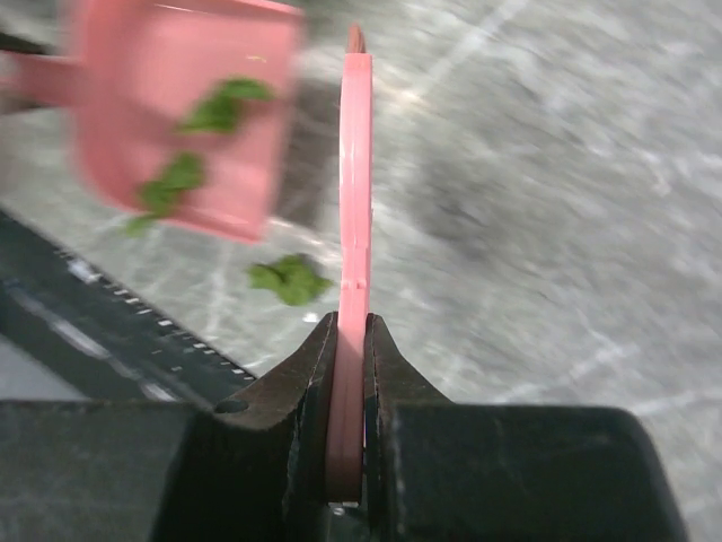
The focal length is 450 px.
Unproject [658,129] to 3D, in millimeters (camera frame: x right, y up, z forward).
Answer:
(185, 89, 281)

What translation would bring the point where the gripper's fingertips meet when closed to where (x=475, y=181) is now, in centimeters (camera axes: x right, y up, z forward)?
(8.0, 8.0, 16.4)

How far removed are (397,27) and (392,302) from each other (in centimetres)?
19.8

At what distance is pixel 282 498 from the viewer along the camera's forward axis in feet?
0.19

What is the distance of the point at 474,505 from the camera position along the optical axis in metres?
0.03

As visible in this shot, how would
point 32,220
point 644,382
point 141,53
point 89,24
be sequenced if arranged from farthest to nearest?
point 32,220 > point 644,382 > point 141,53 > point 89,24

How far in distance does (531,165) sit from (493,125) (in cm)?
3.8

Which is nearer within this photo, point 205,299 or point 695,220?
point 695,220

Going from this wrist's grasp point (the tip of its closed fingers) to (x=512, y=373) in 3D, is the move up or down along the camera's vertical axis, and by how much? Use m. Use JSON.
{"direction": "down", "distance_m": 0.059}

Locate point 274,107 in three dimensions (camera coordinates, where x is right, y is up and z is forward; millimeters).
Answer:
(-60, 102, 282)

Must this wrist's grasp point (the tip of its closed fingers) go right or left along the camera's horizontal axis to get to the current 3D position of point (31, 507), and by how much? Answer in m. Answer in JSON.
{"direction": "left", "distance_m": 0.017}

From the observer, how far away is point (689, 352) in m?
0.30

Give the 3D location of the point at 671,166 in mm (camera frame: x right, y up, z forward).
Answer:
(195, 66, 282)

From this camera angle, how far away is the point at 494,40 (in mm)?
297

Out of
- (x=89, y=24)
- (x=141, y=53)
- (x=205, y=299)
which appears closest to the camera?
(x=89, y=24)

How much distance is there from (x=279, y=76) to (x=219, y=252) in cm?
15.8

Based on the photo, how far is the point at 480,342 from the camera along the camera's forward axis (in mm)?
329

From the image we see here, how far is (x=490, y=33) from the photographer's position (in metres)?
0.30

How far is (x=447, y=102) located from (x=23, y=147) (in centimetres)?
38.7

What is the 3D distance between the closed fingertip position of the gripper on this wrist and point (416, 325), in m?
0.20

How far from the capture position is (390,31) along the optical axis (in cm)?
31.2

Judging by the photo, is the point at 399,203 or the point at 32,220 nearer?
the point at 399,203

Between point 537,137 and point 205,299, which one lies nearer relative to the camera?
point 537,137

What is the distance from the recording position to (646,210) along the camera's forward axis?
0.950ft

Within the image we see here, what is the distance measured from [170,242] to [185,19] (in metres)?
0.18

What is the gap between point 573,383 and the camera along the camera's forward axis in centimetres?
31.7

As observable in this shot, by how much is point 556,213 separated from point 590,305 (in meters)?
0.07
